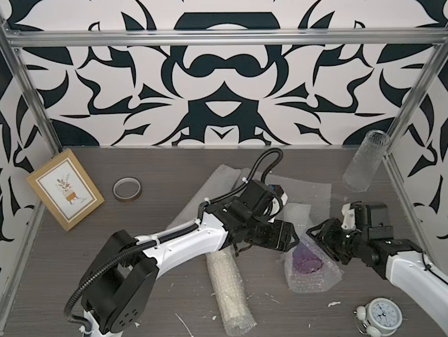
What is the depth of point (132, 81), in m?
1.066
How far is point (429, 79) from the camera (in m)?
1.027
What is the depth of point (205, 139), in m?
1.251
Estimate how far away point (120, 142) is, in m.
1.251
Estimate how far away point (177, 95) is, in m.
1.107
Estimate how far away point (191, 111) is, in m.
1.148
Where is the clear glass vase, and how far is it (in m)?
(359, 172), 1.090 m
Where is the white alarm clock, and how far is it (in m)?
(381, 317), 0.826 m
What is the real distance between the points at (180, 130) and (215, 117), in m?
0.133
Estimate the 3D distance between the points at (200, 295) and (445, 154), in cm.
78.2
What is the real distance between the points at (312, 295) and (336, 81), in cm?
64.1
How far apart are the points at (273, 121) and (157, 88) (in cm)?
40.0
